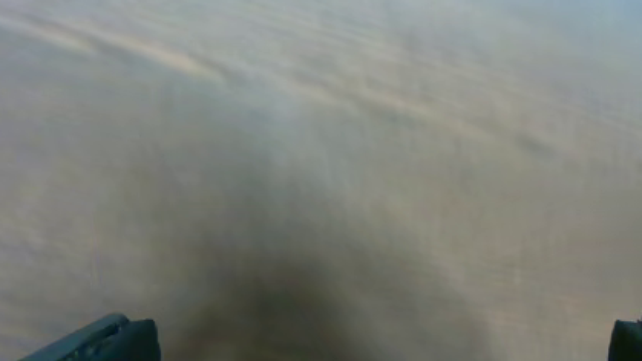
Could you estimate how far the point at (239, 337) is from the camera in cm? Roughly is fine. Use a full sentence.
By my estimate, the point at (239, 337) is 18 centimetres from the camera.
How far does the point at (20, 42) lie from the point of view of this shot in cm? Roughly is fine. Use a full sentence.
The distance between the lens and the point at (20, 42) is 25 centimetres.
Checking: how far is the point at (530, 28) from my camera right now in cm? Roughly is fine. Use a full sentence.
Along the camera's viewing axis, the point at (530, 28) is 35 centimetres out.
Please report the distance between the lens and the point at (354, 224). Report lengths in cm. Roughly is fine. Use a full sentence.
The camera sees the point at (354, 224) at a depth of 22 centimetres.
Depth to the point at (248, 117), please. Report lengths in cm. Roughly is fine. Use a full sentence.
The camera's distance to the point at (248, 117) comes out to 25 centimetres.
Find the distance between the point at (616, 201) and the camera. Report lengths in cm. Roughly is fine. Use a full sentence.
In this image, the depth of the point at (616, 201) is roughly 26 centimetres.
